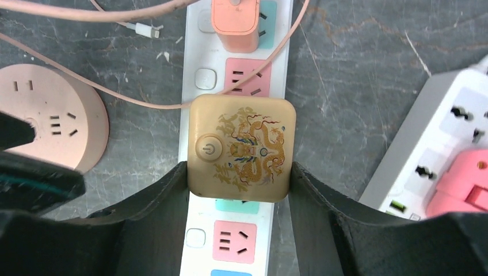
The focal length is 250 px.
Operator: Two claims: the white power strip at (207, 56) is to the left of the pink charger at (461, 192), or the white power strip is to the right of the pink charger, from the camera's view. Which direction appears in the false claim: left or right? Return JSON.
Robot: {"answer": "right"}
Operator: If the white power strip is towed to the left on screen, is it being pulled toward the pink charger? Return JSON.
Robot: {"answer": "no"}
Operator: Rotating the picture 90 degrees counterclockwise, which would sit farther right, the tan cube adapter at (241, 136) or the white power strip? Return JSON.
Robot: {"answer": "the tan cube adapter"}
